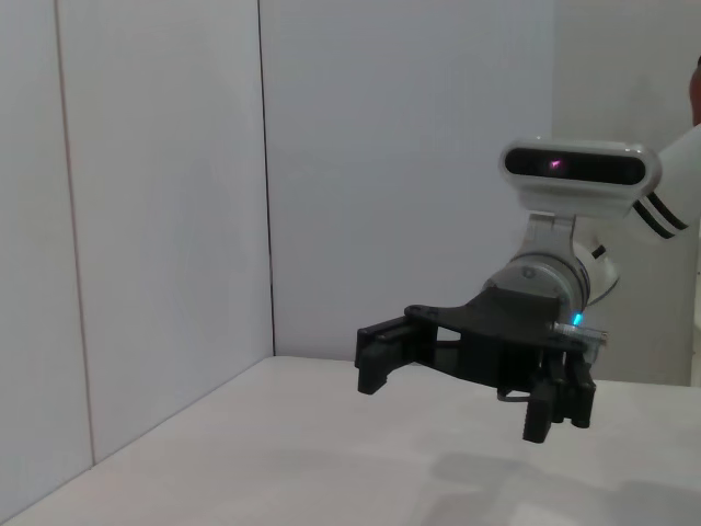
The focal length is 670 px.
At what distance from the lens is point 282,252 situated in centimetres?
93.8

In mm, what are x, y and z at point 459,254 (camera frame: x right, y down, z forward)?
(156, -15, 892)

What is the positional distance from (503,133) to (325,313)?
0.34 metres

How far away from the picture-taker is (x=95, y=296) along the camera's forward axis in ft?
1.97

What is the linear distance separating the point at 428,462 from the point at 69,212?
384 mm

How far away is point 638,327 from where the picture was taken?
1.60m

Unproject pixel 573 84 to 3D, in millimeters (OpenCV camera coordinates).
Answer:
(549, -432, 1605)

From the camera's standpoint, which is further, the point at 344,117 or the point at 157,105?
the point at 344,117

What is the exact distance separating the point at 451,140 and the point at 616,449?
1.413 feet

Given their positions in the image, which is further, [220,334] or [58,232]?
[220,334]

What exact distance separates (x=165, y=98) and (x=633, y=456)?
22.66 inches

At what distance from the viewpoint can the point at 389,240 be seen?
0.91m

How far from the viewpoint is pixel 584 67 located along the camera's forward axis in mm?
1593

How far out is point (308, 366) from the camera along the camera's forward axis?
91.4cm

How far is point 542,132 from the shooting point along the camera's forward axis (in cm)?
85.7

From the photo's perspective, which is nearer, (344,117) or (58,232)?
(58,232)

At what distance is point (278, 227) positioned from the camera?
3.064ft

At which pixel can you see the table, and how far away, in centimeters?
[275,461], 61.8 centimeters
